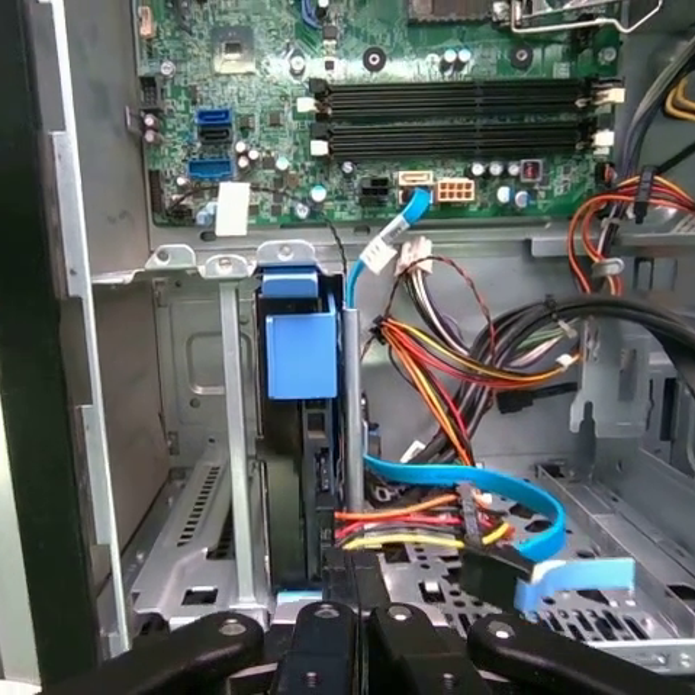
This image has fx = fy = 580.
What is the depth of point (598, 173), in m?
0.297
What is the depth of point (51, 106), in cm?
15.2
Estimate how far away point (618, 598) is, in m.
0.222
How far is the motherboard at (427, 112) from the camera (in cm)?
29.1
